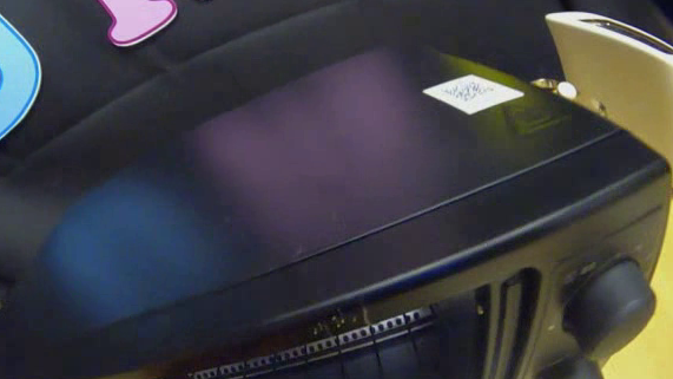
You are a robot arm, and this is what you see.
the black toaster oven at pixel (317, 194) range from camera ... 140 mm
est. distance point (394, 292) to the black toaster oven at pixel (317, 194) ... 57 mm
point (91, 71) observed depth ... 484 mm
distance from camera to point (390, 76) ... 223 mm
nearest pick (point (394, 292), point (225, 189)) ... point (394, 292)
point (367, 368) to point (91, 71) dist ... 577 mm
real distance point (225, 189) to point (93, 347) ... 98 mm
direct distance point (335, 211)–point (390, 76) ... 133 mm
